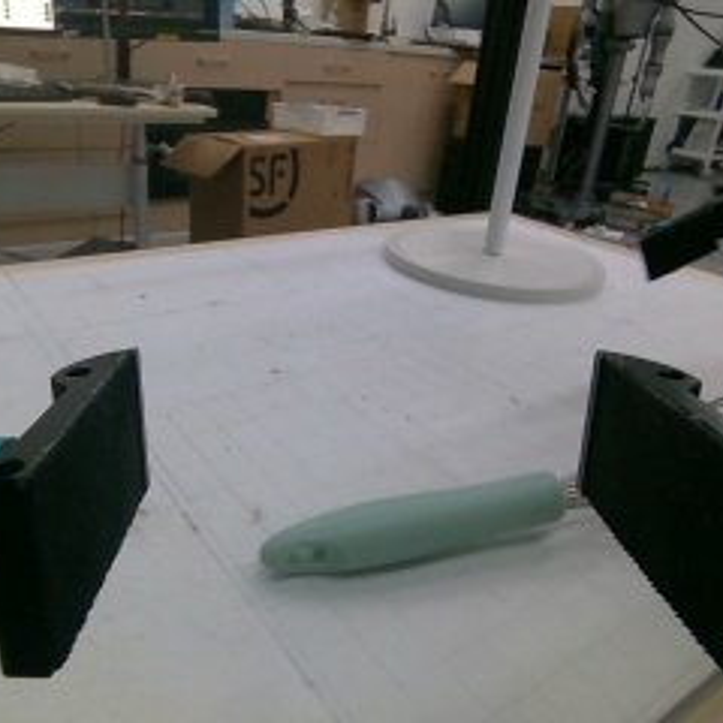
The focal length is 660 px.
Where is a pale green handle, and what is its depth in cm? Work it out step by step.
Location: (387, 531)
Edge pixels: (260, 556), (564, 495)
Size in pixels = √((564 − 260)² + (556 − 495)²) = 310 px
Real size ≈ 12.6 cm
Distance = focal length × real size ÷ size in pixels = 660 × 12.6 ÷ 310 = 26.8 cm
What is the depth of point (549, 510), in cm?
26.5
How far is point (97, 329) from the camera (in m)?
0.437
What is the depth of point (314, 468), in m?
0.313
